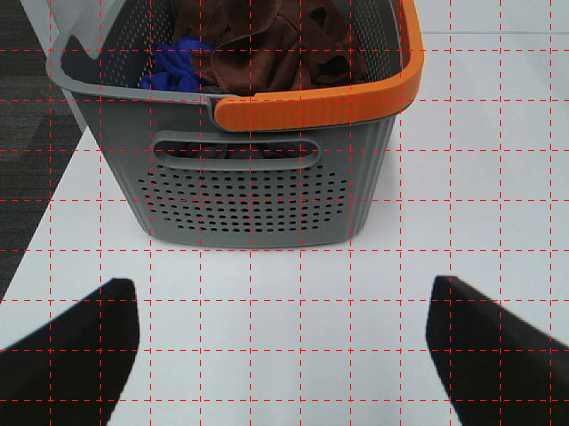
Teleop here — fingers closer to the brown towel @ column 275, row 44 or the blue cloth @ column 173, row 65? the brown towel
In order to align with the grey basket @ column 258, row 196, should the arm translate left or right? left
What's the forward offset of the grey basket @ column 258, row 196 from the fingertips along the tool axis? approx. 23.4 centimeters
